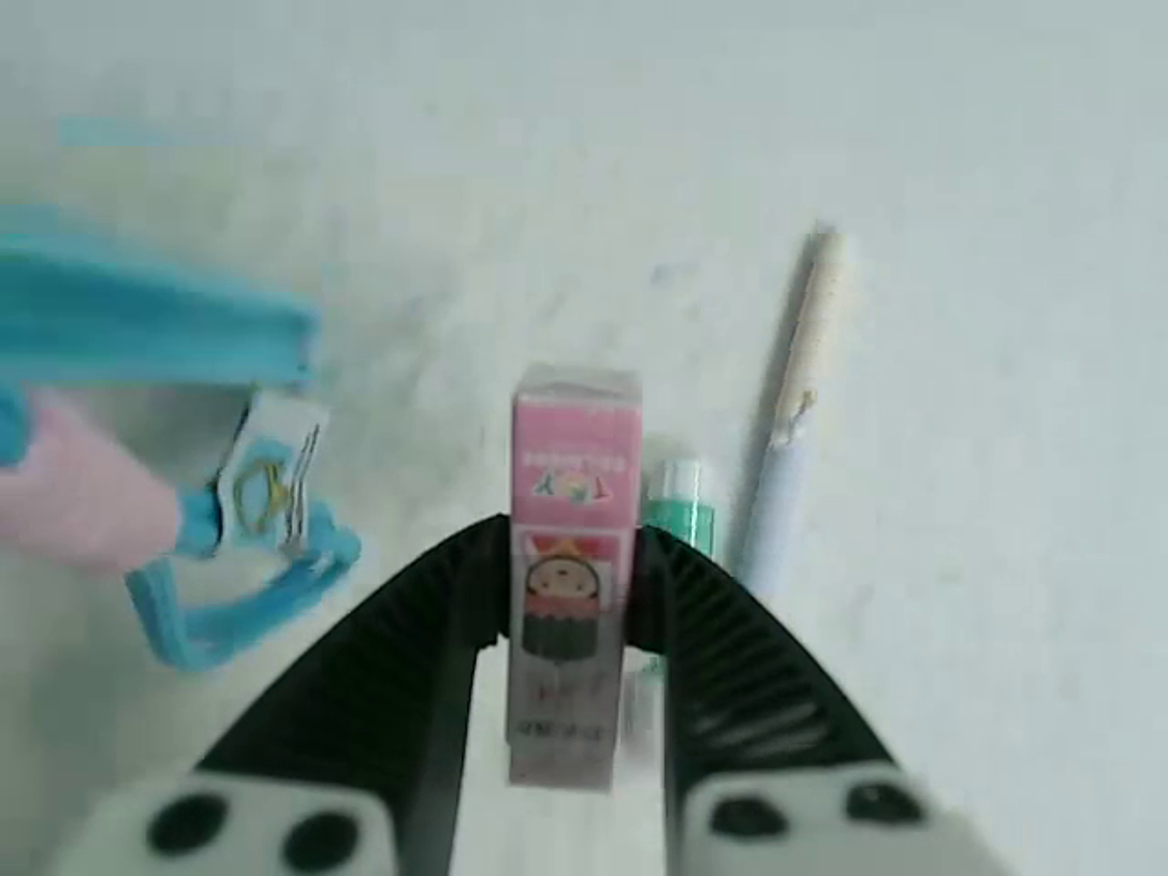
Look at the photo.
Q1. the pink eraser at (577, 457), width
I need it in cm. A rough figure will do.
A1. ~2 cm

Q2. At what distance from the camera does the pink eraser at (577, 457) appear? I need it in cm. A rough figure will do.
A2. ~12 cm

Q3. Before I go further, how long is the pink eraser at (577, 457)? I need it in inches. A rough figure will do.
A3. ~3 in

